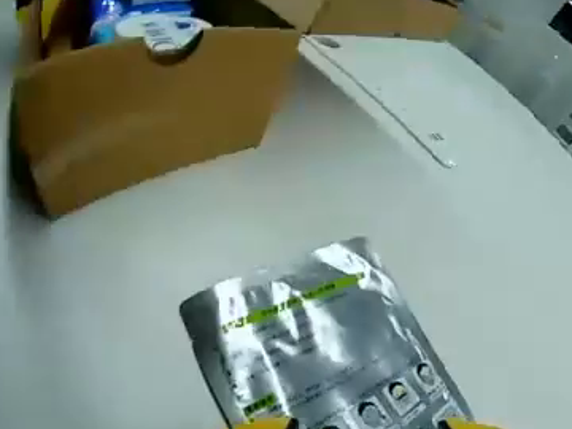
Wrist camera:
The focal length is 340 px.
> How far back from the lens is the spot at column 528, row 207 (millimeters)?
328 millimeters
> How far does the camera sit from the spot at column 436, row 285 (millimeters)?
206 millimeters
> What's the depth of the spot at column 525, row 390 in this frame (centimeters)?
16.5 centimeters
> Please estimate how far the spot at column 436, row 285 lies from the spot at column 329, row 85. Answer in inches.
9.5 inches
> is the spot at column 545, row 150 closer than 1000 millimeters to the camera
Yes
